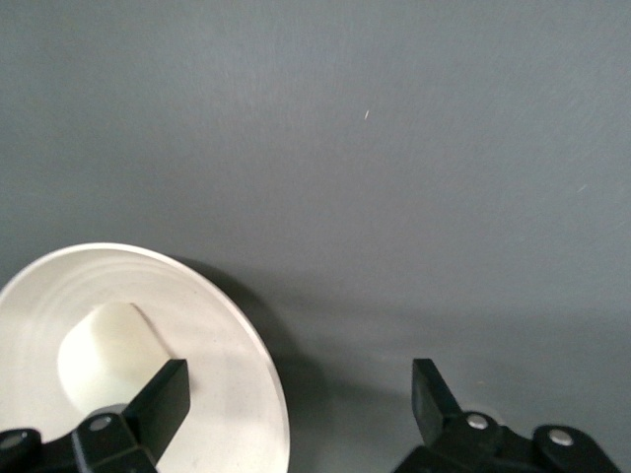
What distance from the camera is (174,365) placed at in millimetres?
142

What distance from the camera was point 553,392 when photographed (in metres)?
0.200

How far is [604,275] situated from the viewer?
0.189 metres

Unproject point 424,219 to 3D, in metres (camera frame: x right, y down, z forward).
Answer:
(0.056, -0.010, 0.201)

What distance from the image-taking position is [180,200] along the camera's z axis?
0.225 meters

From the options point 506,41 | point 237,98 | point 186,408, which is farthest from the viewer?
point 237,98

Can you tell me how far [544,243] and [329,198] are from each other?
0.112 metres

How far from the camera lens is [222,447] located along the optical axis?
0.760 ft

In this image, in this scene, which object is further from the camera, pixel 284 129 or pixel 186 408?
pixel 284 129

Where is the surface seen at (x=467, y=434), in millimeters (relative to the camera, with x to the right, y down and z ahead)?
(39, 51, 99)

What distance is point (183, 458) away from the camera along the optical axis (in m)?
0.238

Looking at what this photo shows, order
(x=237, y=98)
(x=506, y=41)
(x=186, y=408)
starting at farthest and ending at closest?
1. (x=237, y=98)
2. (x=506, y=41)
3. (x=186, y=408)

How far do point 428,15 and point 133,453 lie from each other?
0.214m

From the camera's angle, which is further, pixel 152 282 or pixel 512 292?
pixel 152 282

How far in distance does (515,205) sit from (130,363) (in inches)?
9.51

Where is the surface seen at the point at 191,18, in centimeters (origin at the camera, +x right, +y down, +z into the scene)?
(-7.0, -12.3, 21.1)

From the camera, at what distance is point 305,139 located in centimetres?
20.7

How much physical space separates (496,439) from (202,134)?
19.8 centimetres

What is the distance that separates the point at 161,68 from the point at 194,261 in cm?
11.3

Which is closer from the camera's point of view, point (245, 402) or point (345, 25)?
point (345, 25)

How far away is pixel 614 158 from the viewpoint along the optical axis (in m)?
0.182

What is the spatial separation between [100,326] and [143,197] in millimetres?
87

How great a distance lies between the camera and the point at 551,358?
0.198 metres
